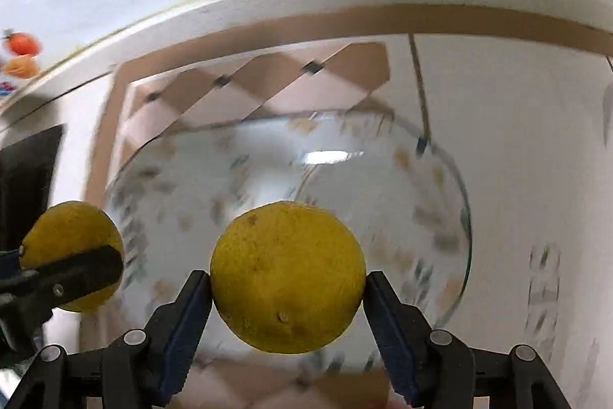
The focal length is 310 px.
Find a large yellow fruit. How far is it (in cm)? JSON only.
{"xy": [287, 264], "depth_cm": 9.4}
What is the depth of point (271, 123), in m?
0.20
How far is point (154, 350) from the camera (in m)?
0.07
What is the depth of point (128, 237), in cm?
23.4
